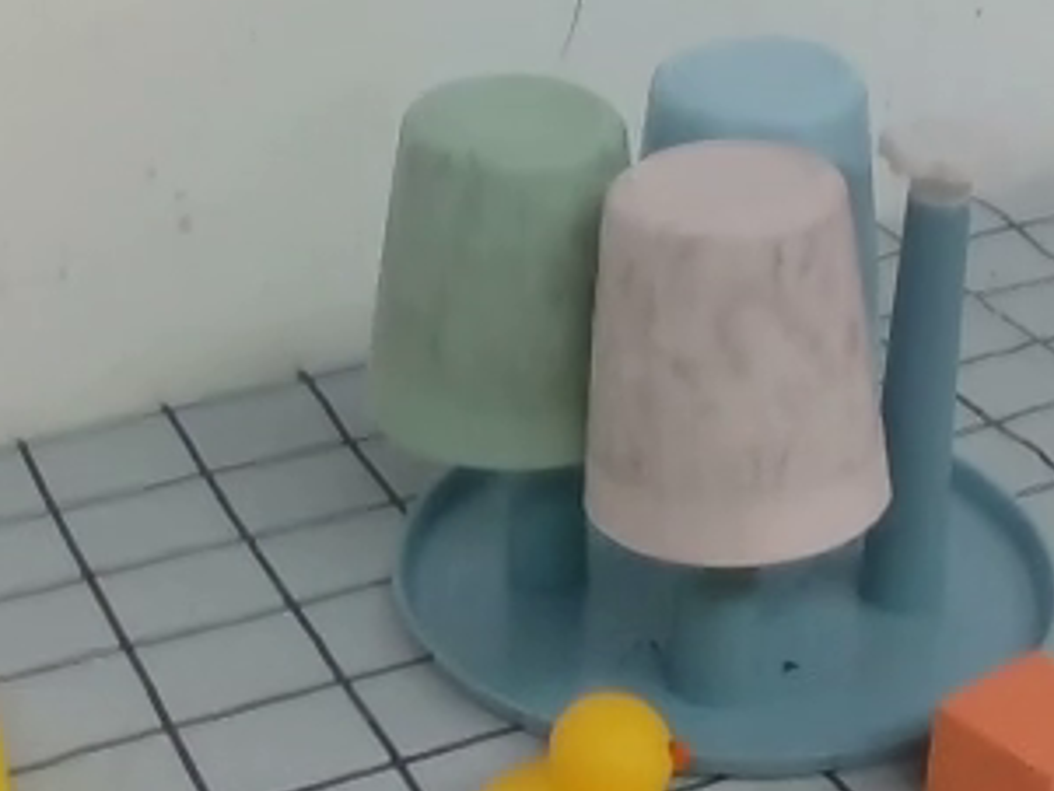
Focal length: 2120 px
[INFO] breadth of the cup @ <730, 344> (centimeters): 6.7
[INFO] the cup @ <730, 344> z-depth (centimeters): 48.7
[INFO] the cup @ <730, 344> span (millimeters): 103
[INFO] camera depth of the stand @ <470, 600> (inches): 24.1
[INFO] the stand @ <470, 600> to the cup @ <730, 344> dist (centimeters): 15.7
